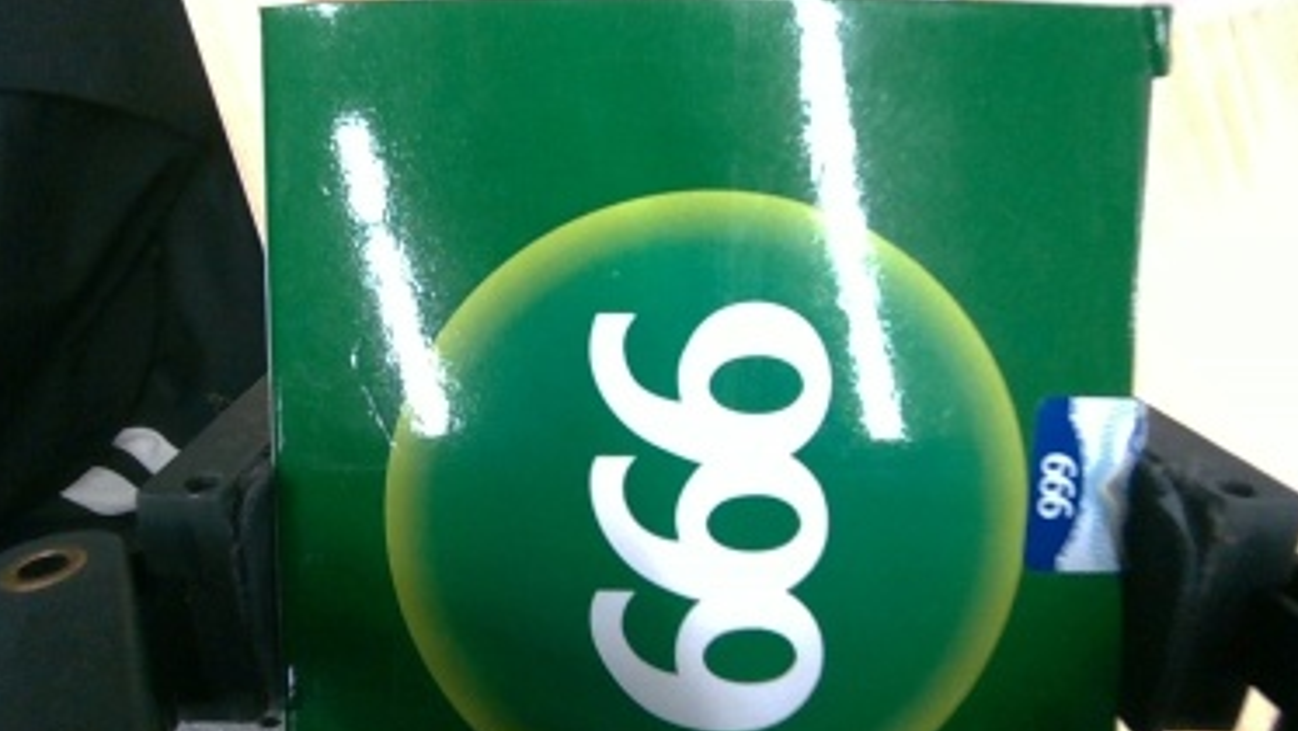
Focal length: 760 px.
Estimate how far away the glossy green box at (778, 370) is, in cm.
6.7
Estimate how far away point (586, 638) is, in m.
0.068
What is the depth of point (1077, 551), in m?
0.069
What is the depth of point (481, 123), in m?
0.064
